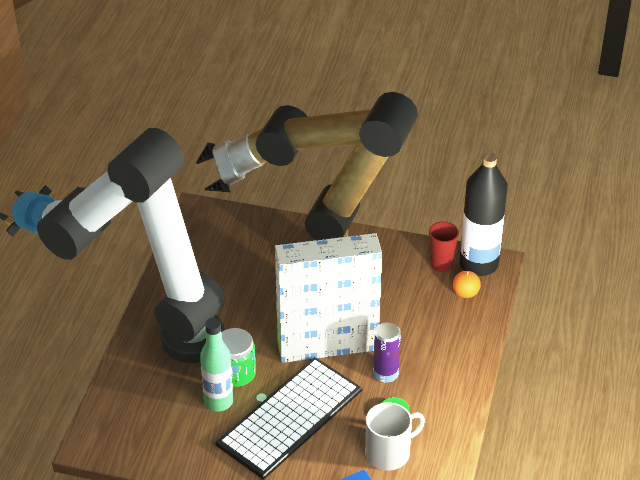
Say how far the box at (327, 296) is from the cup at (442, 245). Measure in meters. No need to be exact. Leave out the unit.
0.4

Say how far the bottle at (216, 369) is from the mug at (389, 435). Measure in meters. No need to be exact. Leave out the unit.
0.4

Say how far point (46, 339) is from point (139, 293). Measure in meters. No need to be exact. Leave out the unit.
0.9

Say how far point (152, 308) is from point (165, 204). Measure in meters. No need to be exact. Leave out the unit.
0.4

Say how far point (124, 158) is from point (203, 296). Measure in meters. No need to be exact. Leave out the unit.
0.4

